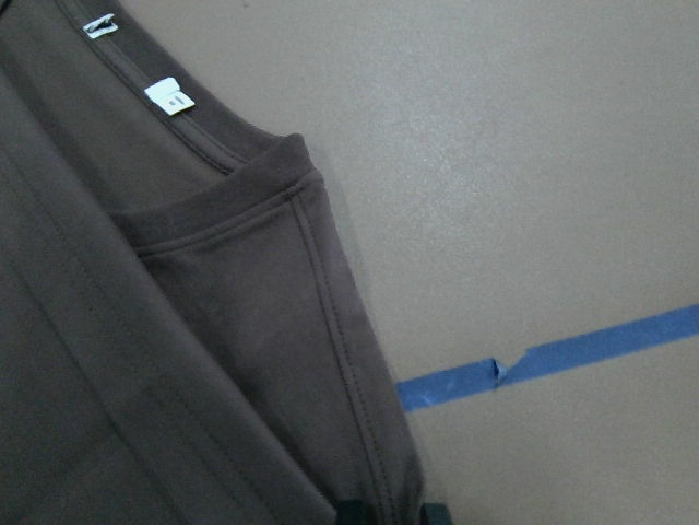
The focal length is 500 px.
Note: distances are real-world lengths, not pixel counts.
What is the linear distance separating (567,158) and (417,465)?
0.130m

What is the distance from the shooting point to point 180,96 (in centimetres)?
21.3

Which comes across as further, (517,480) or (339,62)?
(339,62)

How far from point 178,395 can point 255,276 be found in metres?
0.048

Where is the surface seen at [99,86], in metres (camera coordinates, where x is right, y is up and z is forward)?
(-0.108, 0.075, 0.217)

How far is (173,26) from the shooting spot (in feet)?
0.756

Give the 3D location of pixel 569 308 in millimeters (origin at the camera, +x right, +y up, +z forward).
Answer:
(77, -17, 177)

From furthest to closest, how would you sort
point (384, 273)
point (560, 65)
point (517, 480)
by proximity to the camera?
point (560, 65) > point (384, 273) > point (517, 480)

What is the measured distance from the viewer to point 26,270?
0.190m

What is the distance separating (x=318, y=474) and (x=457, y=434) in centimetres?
4.6

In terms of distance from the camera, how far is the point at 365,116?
210 mm

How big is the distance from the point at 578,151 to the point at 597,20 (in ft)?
0.233

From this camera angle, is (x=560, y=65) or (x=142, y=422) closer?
(x=142, y=422)

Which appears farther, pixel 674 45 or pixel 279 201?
pixel 674 45

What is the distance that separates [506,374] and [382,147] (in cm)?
9.9

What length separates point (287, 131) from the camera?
20.8 cm

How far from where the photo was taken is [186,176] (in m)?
0.199

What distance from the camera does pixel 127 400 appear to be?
17.3cm

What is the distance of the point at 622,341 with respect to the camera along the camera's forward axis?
0.172m

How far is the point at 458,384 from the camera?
0.168m

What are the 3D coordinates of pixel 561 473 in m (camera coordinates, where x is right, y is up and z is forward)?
(0.066, -0.066, 0.157)

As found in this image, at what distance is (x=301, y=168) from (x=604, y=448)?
140 mm

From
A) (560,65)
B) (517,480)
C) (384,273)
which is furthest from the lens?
(560,65)
